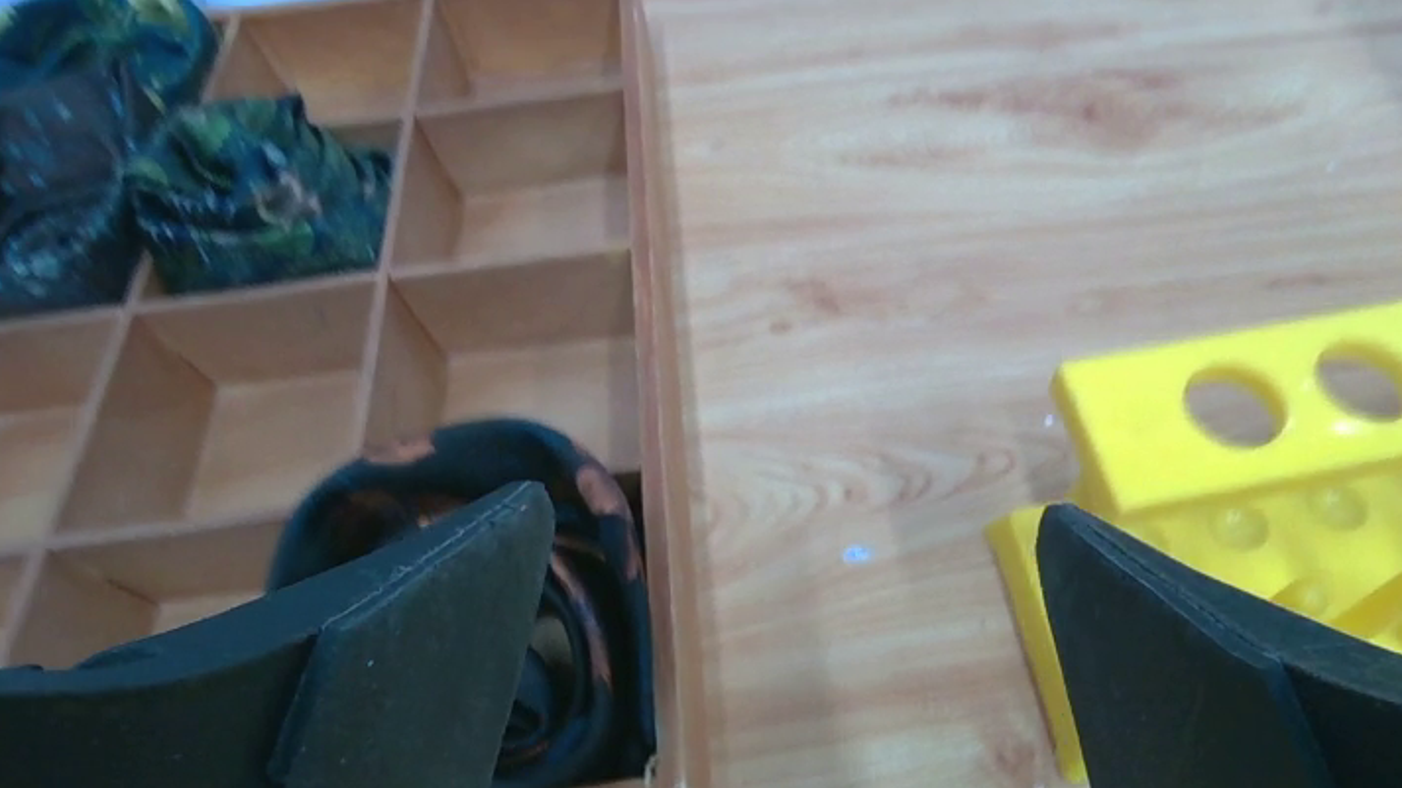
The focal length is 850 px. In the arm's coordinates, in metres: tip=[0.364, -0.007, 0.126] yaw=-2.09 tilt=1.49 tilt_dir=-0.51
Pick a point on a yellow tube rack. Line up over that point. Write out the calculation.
Yellow tube rack: pixel (1324, 421)
Spot straight below the gripper: (822, 704)
Gap right in the image ≈ 0.114 m
Gap up in the image ≈ 0.035 m
Image right, in the arm's axes = (cos(yaw), sin(yaw)) = (cos(-2.09), sin(-2.09)) = (-0.496, -0.868)
Image up, in the arm's axes = (-sin(yaw), cos(yaw)) = (0.868, -0.496)
Move = gap right × image right + gap up × image up = 0.114 × (-0.496, -0.868) + 0.035 × (0.868, -0.496) = (-0.026, -0.116) m
Goal = tip + move = (0.364, -0.007) + (-0.026, -0.116) = (0.338, -0.123) m
Length of the move = √((-0.026)² + (-0.116)²) = 0.119 m
Lined up already (within 0.02 m)? 0.119 ≥ 0.02, so no
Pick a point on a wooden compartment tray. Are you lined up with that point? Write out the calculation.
Wooden compartment tray: pixel (520, 223)
Spot straight below the gripper: (822, 704)
Gap right in the image ≈ -0.125 m
Gap up in the image ≈ 0.192 m
Image right, in the arm's axes = (cos(yaw), sin(yaw)) = (cos(-2.09), sin(-2.09)) = (-0.496, -0.868)
Image up, in the arm's axes = (-sin(yaw), cos(yaw)) = (0.868, -0.496)
Move = gap right × image right + gap up × image up = -0.125 × (-0.496, -0.868) + 0.192 × (0.868, -0.496) = (0.229, 0.013) m
Goal = tip + move = (0.364, -0.007) + (0.229, 0.013) = (0.593, 0.006) m
Length of the move = √(0.229² + 0.013²) = 0.229 m
Lined up (within 0.02 m)? 0.229 ≥ 0.02, so no
